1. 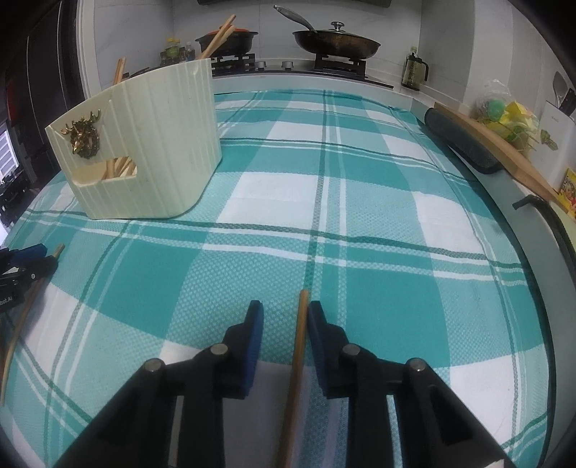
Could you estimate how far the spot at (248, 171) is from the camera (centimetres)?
Approx. 21.8 cm
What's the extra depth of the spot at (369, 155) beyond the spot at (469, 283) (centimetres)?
Approx. 11.9 cm
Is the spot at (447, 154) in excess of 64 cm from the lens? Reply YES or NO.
NO
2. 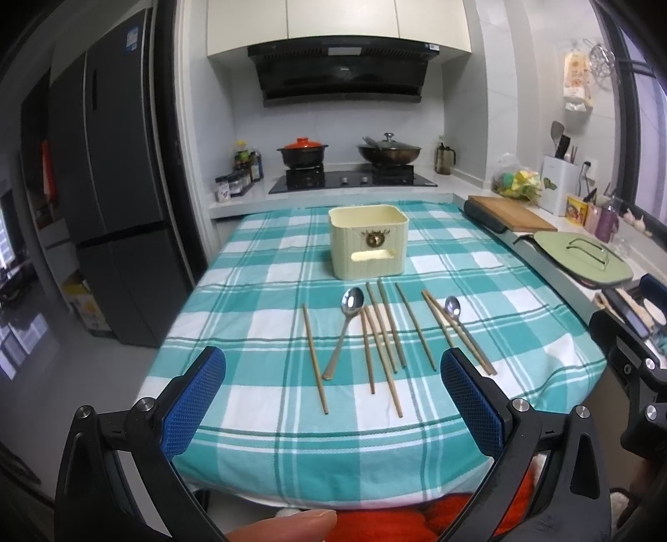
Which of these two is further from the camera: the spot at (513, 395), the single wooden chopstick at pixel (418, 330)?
The single wooden chopstick at pixel (418, 330)
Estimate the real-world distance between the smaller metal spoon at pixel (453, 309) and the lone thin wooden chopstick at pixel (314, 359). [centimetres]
Approx. 26.4 cm
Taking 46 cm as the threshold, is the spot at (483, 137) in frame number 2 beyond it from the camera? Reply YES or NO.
YES
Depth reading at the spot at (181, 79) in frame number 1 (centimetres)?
Approx. 11.2 cm
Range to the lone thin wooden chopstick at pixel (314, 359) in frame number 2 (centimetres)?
Approx. 37.1 cm
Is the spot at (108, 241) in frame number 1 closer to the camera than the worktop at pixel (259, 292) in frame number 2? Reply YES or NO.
YES
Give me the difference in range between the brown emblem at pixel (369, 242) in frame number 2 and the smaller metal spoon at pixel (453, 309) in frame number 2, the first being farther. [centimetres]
Approx. 7.4 cm
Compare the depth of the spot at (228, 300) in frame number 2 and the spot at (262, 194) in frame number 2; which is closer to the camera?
The spot at (228, 300) in frame number 2
